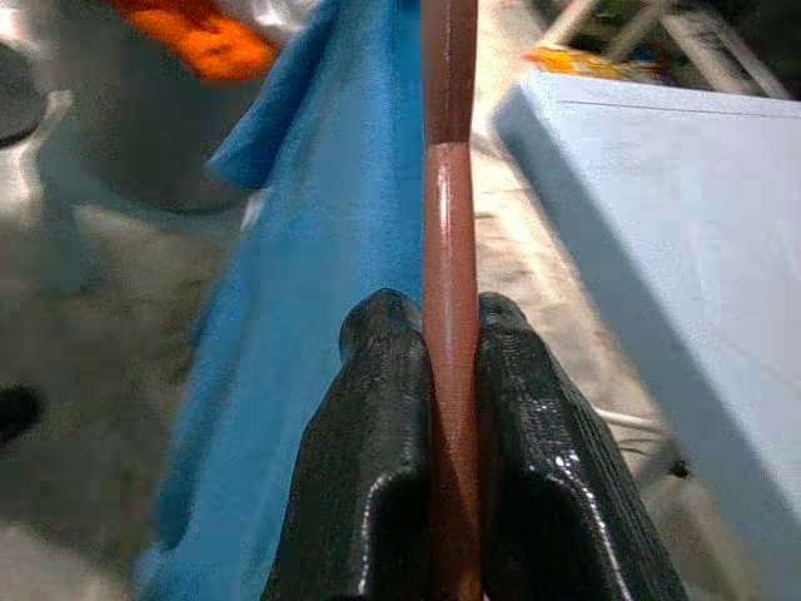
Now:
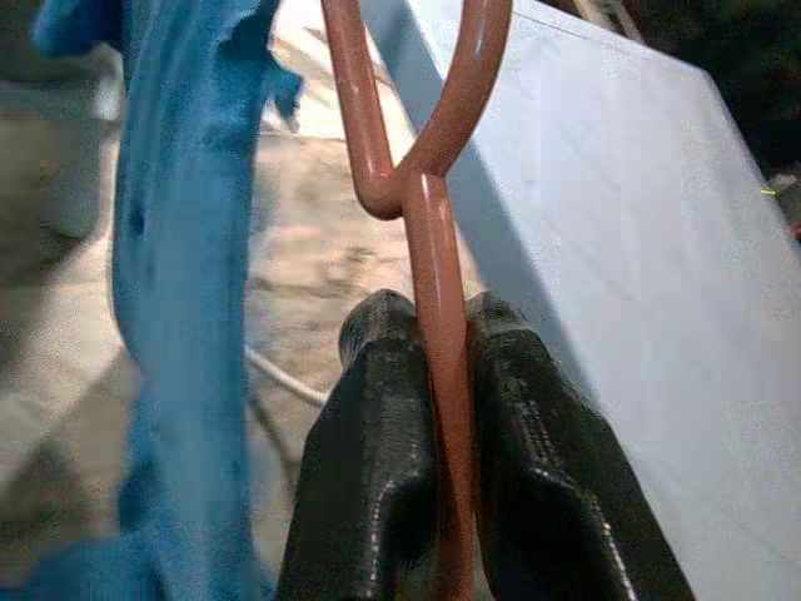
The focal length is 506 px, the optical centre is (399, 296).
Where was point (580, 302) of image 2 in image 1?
[778, 426]
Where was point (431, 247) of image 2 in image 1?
moved
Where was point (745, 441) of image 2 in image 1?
out of view
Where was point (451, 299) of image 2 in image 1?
moved
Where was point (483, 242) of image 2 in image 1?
[648, 362]
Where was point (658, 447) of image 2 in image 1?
out of view
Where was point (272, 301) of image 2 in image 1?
hidden
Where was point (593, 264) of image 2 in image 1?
[782, 372]
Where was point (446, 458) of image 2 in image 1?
on the gripper
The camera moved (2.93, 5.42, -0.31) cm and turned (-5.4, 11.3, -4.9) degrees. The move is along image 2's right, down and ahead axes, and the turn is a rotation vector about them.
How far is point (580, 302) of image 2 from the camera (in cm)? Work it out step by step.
Match in image 1: (778, 426)
Lens distortion: small
Corrected for the turn = (778, 426) rotated by (5.4, -11.3, 4.9) degrees = (627, 388)
Disparity in y = 388 - 302 = 86 px
Pixels from centre = 388 - 296 = 92 px
Depth = (focal length * move down - pixels from centre * move ahead) / disparity = (506 * 5.42 - 92 * (-0.31)) / 86 = (2742.52 - (-28.52)) / 86 = 2771.04 / 86 = 32.2 cm
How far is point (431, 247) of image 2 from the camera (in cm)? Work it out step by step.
Match in image 1: it moved, so can't triangulate
Depth: about 8.2 cm
